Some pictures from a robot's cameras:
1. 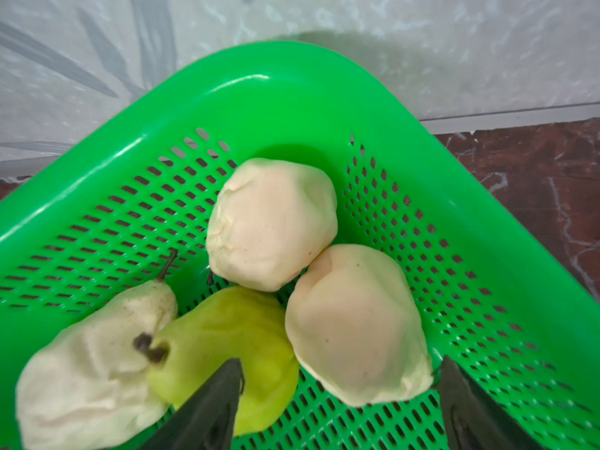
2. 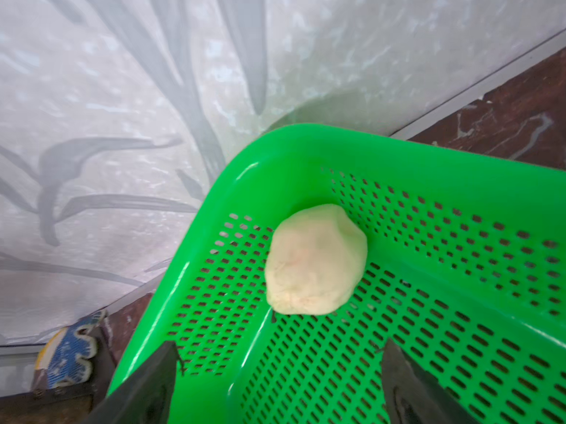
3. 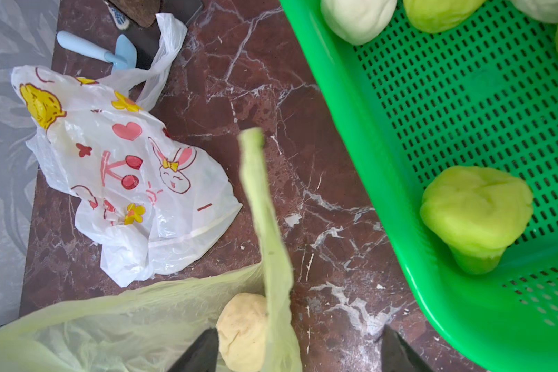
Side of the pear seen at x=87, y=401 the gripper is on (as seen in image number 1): right
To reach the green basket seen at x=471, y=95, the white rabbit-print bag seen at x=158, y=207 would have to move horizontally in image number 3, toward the right.
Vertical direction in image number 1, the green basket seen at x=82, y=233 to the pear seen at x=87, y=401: down.
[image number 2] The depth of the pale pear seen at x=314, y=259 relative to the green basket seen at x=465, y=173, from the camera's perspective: farther.
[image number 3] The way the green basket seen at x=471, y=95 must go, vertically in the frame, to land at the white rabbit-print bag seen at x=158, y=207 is down.
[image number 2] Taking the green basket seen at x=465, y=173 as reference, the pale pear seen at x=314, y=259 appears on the left side in the photo.
